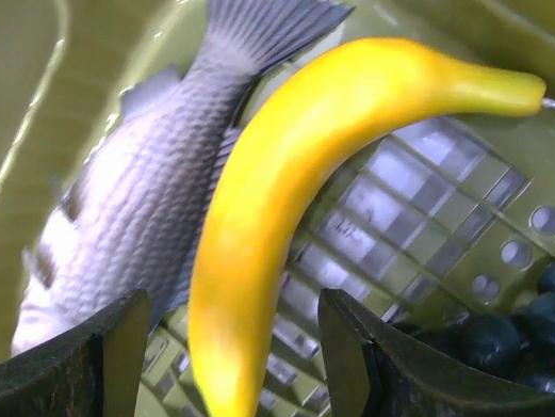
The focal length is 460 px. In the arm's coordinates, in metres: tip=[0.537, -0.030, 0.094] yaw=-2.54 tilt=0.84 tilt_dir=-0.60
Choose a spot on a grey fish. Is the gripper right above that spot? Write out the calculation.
Grey fish: at (118, 239)
Where the gripper would land: (246, 292)
Offset right in the picture ~ -0.053 m
Offset up in the picture ~ 0.017 m
Picture right, in the arm's axes = (cos(yaw), sin(yaw)) = (cos(-2.54), sin(-2.54)) = (-0.824, -0.566)
Picture up, in the arm's axes = (-sin(yaw), cos(yaw)) = (0.566, -0.824)
Move = offset right * picture right + offset up * picture up = -0.053 * (-0.824, -0.566) + 0.017 * (0.566, -0.824) = (0.053, 0.016) m
Goal = tip + move = (0.537, -0.030) + (0.053, 0.016) = (0.590, -0.014) m
Length of the move = sqrt(0.053**2 + 0.016**2) = 0.055 m
Lined up (within 0.02 m)? 0.055 >= 0.02, so no
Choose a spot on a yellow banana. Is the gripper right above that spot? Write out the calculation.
Yellow banana: at (382, 83)
Where the gripper would land: (246, 292)
Offset right in the picture ~ 0.044 m
Offset up in the picture ~ 0.067 m
Picture right, in the arm's axes = (cos(yaw), sin(yaw)) = (cos(-2.54), sin(-2.54)) = (-0.824, -0.566)
Picture up, in the arm's axes = (-sin(yaw), cos(yaw)) = (0.566, -0.824)
Move = offset right * picture right + offset up * picture up = 0.044 * (-0.824, -0.566) + 0.067 * (0.566, -0.824) = (0.002, -0.080) m
Goal = tip + move = (0.537, -0.030) + (0.002, -0.080) = (0.539, -0.110) m
Length of the move = sqrt(0.002**2 + (-0.080)**2) = 0.080 m
Lined up (within 0.02 m)? 0.080 >= 0.02, so no
